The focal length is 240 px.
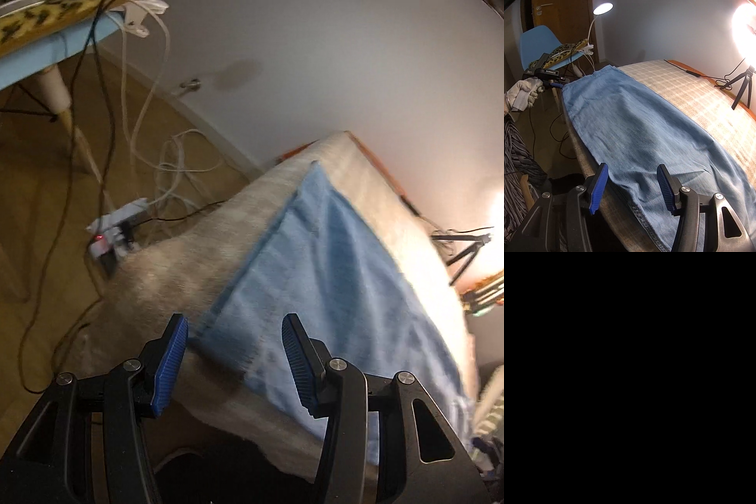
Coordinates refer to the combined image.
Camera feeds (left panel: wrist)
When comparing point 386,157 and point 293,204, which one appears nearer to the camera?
point 293,204

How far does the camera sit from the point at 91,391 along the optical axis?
0.057 metres

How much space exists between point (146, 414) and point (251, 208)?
0.159 m

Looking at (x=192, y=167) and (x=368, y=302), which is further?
(x=192, y=167)

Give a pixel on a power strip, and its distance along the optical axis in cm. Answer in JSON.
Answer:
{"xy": [115, 237], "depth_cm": 38.9}

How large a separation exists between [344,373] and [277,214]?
0.455 ft

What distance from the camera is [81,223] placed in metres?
0.415

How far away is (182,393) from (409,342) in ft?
0.796

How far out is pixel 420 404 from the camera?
0.052 metres

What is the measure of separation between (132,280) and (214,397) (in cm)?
7.7

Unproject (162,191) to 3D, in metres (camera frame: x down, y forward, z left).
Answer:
(-0.148, 0.551, 0.218)

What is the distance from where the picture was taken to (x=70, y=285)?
0.361 m

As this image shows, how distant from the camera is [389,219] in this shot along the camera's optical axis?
354 mm

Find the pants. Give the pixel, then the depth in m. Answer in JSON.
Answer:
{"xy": [336, 279], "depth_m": 0.189}

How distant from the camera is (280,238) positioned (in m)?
0.170

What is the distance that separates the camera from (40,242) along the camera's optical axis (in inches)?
13.81

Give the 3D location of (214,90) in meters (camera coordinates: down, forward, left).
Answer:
(-0.504, 0.625, 0.108)

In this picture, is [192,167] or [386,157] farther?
[192,167]

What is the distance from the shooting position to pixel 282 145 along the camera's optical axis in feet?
2.118
